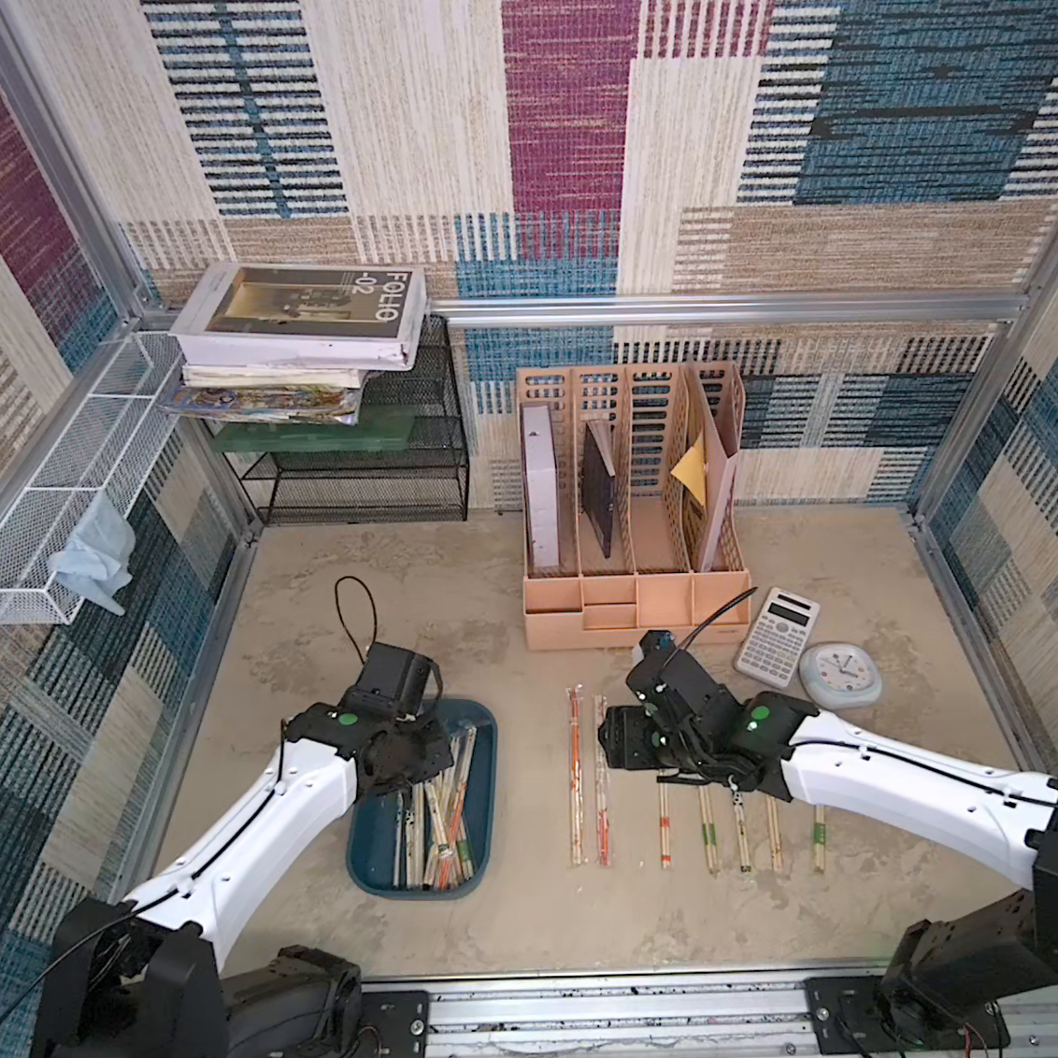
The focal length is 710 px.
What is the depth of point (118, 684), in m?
0.919
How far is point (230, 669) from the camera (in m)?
1.055
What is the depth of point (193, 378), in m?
0.835
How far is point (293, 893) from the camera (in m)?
0.847
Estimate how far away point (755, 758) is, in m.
0.576
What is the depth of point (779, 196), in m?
0.872
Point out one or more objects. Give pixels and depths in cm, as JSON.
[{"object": "black notebook in organizer", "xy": [597, 448], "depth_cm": 107.3}, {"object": "stack of colourful magazines", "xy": [340, 403], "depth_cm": 81.7}, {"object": "black wire shelf rack", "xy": [402, 459], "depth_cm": 118.0}, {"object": "yellow paper folder", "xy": [692, 472], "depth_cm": 91.6}, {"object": "crumpled pale blue cloth", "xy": [102, 540], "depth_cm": 71.3}, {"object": "green folder on rack", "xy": [368, 433], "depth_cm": 97.0}]
